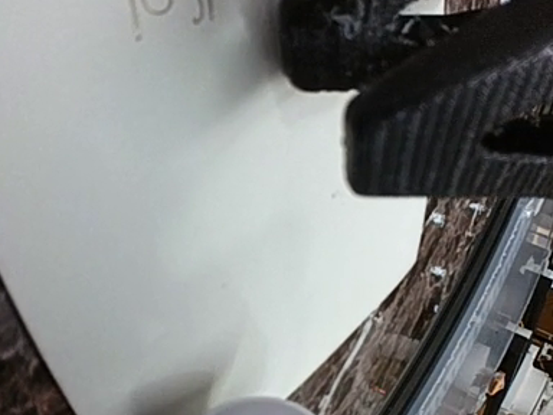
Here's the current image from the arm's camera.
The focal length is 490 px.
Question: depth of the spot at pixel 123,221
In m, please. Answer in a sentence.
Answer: Relative to the camera, the spot at pixel 123,221 sits at a depth of 0.061 m.

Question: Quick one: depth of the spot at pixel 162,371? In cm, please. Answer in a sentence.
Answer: The camera is separated from the spot at pixel 162,371 by 7.7 cm.

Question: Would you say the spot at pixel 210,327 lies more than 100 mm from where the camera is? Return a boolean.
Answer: false

